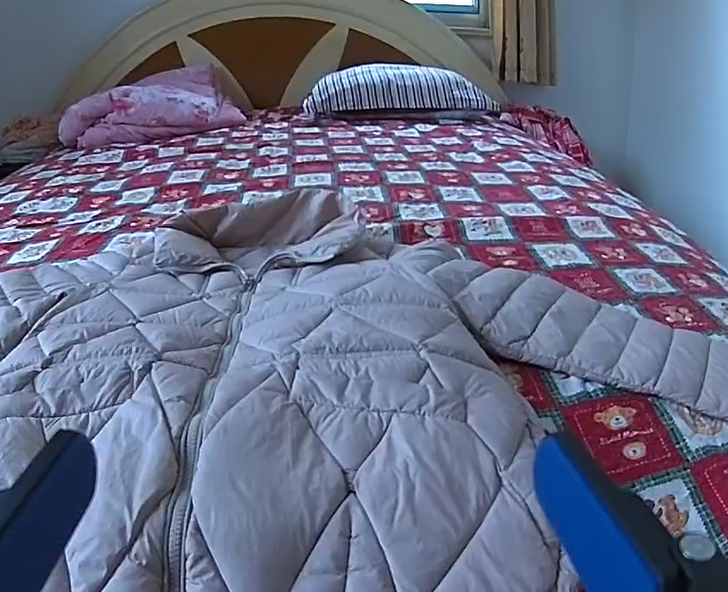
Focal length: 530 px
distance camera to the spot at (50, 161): 51.6 in
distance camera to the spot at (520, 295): 21.2 in
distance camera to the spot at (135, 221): 32.3 in
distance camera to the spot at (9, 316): 19.0 in
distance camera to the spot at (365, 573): 10.0 in
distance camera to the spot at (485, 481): 12.1 in
